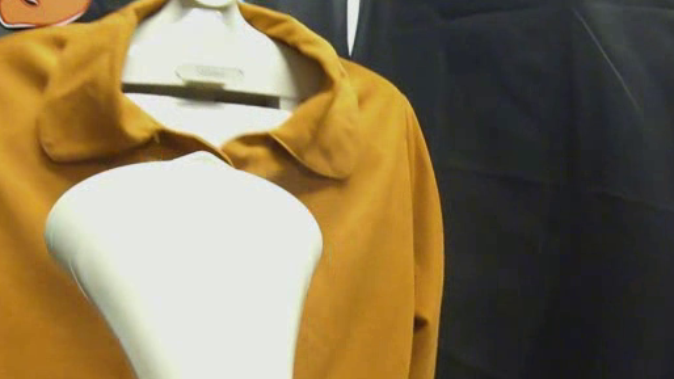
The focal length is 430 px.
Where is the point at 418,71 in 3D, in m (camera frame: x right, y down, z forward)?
(0.209, -0.332, 1.002)

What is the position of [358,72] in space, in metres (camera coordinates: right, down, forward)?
(0.023, -0.119, 0.370)

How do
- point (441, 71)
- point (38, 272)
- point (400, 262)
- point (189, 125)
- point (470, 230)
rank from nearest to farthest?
point (38, 272)
point (189, 125)
point (400, 262)
point (470, 230)
point (441, 71)

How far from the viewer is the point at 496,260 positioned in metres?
0.756

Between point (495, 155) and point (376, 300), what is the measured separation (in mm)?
578

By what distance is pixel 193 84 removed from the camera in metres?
0.285

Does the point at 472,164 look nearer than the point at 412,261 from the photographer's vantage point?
No

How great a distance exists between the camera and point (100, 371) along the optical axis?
8.38 inches

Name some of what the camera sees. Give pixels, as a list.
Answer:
- steamer (198,344)

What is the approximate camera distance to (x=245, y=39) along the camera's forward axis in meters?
0.316

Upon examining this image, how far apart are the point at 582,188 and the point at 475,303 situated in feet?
1.056

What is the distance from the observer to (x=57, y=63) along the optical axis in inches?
9.14

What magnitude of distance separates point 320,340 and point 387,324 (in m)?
0.067

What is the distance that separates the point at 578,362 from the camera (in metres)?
0.569

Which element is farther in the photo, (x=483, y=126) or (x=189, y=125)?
(x=483, y=126)

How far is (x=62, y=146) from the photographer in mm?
223

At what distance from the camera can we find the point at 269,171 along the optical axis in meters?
0.297

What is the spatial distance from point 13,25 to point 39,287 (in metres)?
0.750
